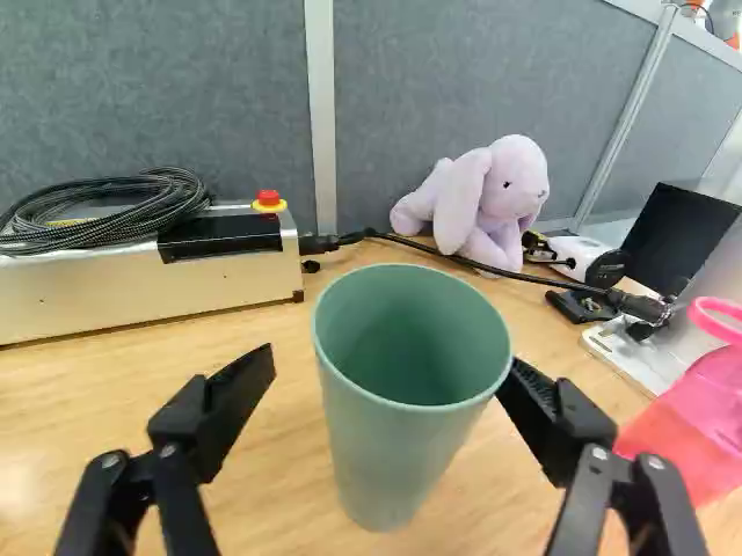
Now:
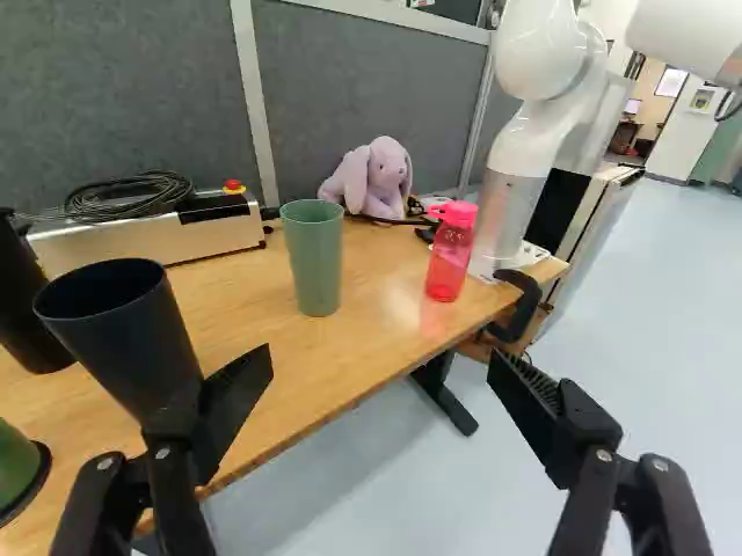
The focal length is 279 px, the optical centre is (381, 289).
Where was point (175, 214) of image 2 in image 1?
[153, 246]
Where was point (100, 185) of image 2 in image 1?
[82, 185]
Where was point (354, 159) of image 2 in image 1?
[460, 169]
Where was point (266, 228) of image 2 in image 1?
[308, 265]
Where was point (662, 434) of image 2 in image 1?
out of view
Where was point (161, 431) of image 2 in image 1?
on the gripper
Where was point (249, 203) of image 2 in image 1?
[284, 232]
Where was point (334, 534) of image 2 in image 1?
out of view
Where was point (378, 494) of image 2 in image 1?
out of view
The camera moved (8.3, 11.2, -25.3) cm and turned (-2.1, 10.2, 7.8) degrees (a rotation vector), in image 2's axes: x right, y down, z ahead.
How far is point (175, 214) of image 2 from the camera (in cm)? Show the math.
In image 1: (153, 246)
Lens distortion: small
Corrected for the turn = (153, 246) rotated by (2.1, -10.2, -7.8) degrees = (48, 268)
Disparity in x = 48 - 175 = -127 px
Pixels from centre = 48 - 381 = -333 px
Depth = (focal length * move right - pixels from centre * move ahead) / disparity = (279 * 8.3 - (-333) * (-25.3)) / (-127) = (2315.7 - 8424.9) / (-127) = -6109.2 / (-127) = 48.1 cm
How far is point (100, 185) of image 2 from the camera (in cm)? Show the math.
In image 1: (82, 185)
Lens distortion: too large to triangulate
Estimated depth: about 52.4 cm
